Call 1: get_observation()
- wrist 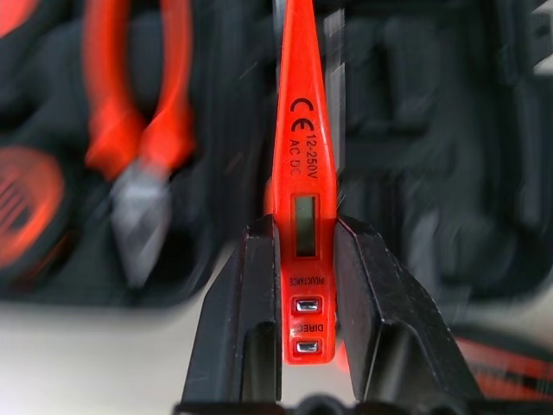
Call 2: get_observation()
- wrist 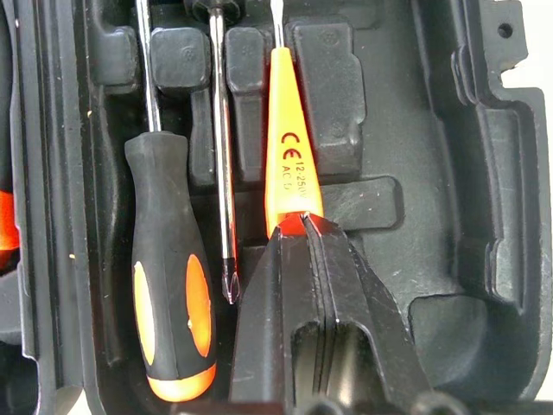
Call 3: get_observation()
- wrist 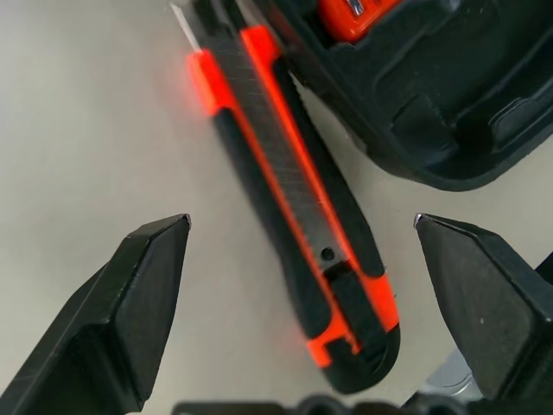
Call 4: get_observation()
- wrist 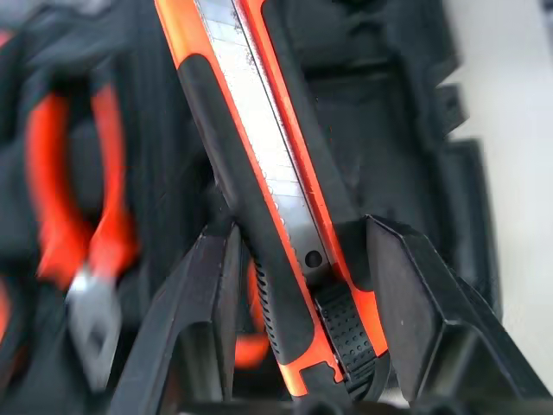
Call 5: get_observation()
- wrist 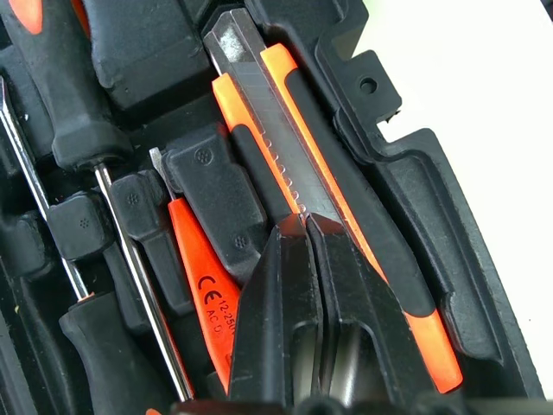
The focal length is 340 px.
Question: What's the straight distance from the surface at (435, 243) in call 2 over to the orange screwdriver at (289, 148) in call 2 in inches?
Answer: Estimated: 2.5 inches.

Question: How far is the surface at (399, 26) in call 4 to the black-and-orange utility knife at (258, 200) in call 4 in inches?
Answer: It comes to 5.1 inches.

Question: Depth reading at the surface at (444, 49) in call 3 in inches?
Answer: I'd say 5.1 inches.

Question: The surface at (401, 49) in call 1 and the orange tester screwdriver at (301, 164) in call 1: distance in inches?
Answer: Close to 3.9 inches.

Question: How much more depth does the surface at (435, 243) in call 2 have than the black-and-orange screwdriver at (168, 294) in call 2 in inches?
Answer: The surface at (435, 243) in call 2 sits 0.9 inches further back.

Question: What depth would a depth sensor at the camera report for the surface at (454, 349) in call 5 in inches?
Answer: 3.9 inches, roughly.

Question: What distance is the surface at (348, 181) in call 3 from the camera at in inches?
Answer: About 5.1 inches.

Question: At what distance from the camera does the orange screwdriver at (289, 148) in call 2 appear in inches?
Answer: It's about 4.0 inches away.

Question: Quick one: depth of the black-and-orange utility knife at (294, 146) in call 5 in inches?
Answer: I'd estimate 4.2 inches.

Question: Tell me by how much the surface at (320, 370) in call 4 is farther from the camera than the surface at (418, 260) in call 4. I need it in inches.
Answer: About 1.1 inches further away.

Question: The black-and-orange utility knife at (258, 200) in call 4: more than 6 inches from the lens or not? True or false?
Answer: False.

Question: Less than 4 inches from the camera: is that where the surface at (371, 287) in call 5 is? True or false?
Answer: True.

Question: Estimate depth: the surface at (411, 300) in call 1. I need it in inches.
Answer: Approximately 2.5 inches.

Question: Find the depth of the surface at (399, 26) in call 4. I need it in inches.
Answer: It's about 6.6 inches away.

